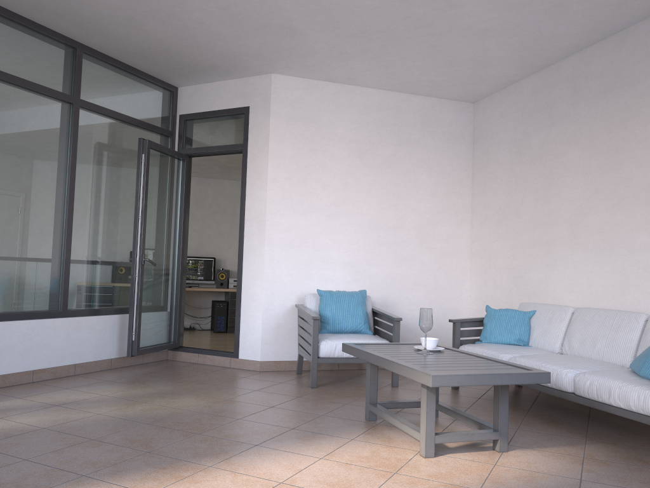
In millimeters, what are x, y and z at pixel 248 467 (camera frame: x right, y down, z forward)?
(-369, 1081, 2719)

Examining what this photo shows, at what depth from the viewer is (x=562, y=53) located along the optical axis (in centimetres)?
480

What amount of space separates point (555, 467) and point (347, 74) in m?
3.95

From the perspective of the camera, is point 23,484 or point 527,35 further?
point 527,35

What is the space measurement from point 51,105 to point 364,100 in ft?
9.63

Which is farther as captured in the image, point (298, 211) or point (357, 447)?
point (298, 211)

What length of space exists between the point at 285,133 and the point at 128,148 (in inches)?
60.3

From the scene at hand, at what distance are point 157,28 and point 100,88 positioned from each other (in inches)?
37.9

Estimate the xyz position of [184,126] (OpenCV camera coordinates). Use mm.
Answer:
(-1504, -1253, 6022)

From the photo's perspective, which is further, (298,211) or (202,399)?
(298,211)

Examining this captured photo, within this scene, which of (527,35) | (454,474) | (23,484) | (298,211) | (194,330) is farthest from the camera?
(194,330)

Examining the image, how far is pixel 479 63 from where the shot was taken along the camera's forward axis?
5.10m

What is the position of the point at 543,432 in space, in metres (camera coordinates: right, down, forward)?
(1.38, 1.19, 3.55)

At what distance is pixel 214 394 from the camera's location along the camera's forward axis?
4.30 meters

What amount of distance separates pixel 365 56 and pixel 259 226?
6.12ft

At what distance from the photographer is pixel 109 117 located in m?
5.27

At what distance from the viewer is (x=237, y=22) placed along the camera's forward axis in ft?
14.5

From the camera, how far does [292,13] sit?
4237 mm

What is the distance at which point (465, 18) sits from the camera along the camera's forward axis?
13.9ft

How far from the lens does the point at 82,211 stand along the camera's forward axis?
16.4 feet

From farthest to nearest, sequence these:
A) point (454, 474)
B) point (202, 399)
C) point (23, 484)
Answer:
point (202, 399), point (454, 474), point (23, 484)

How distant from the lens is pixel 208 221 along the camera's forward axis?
10068mm

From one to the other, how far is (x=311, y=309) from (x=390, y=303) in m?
0.96
